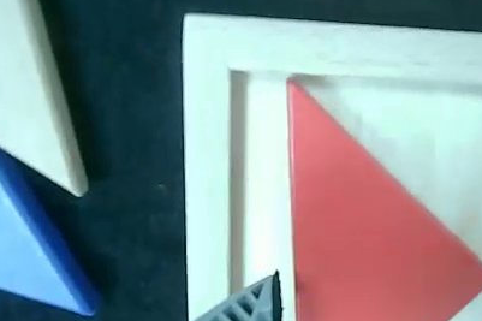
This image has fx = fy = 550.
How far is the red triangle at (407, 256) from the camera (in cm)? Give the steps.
True size ≈ 4.4 cm
Edges: (294, 261), (475, 254)
Size in the image = √((475 - 294)² + (261 - 254)²) = 181 px
Distance = focal length · true size / size in the image = 550 · 4.4 / 181 = 13.4 cm
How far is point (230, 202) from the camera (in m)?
0.128
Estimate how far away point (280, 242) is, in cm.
13.3
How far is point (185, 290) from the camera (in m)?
0.137
